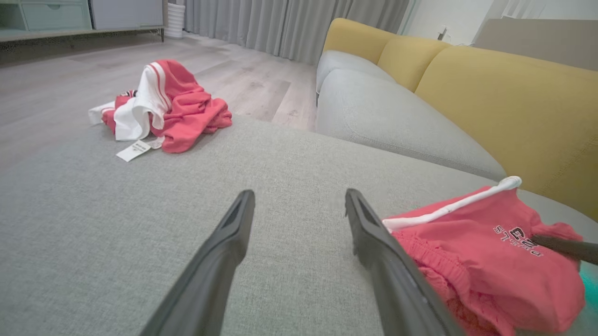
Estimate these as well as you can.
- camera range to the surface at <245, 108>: 1.466 metres
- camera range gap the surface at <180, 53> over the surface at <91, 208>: 1.982 metres
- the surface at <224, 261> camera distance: 0.072 metres
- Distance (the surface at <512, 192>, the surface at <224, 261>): 0.407 metres
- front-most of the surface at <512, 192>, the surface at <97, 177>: the surface at <97, 177>
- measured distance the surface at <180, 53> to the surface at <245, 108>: 1.340 metres
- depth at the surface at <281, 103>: 1.704 metres
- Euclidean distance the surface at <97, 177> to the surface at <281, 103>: 1.569 metres
